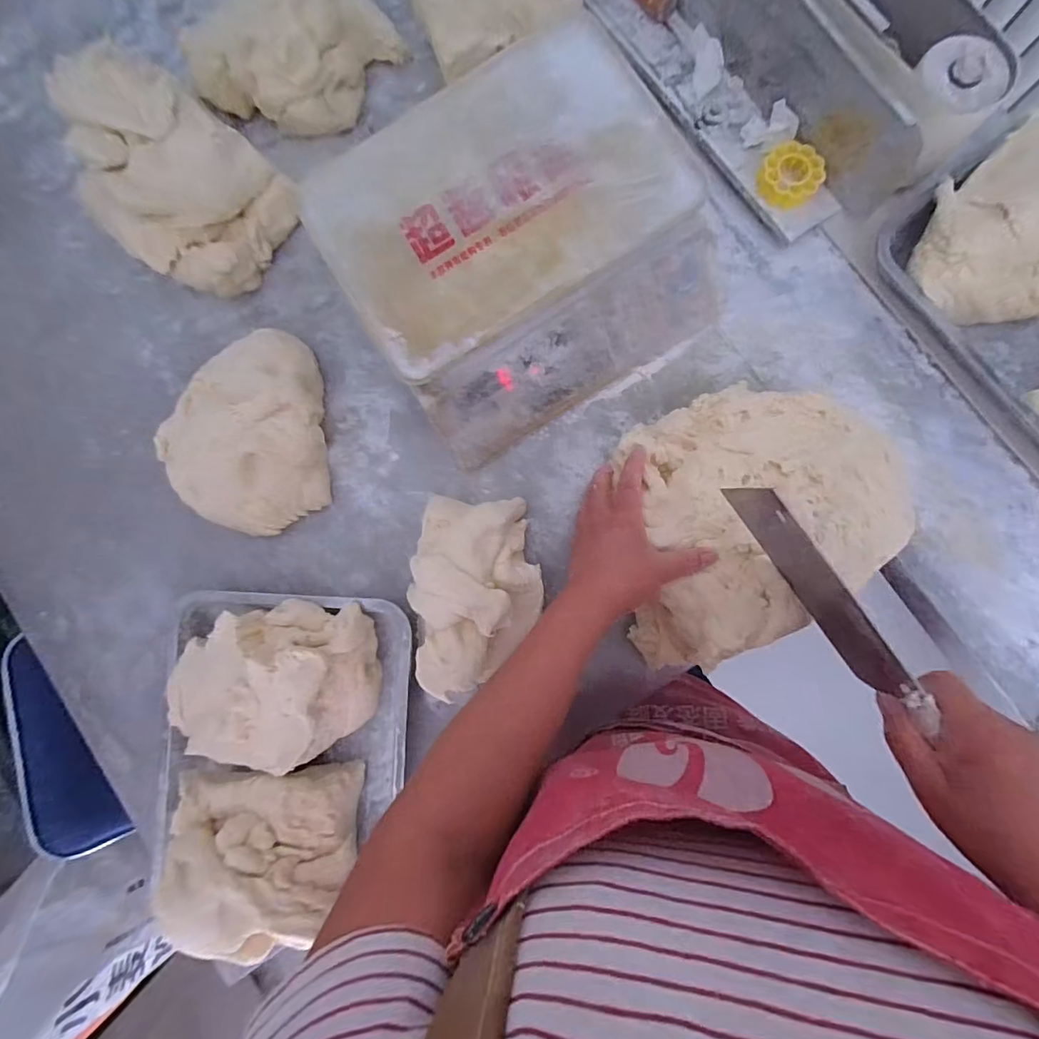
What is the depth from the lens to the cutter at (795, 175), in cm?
51.0
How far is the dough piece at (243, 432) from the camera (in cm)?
51.6
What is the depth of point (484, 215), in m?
0.445
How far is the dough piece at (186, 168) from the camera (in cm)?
51.0
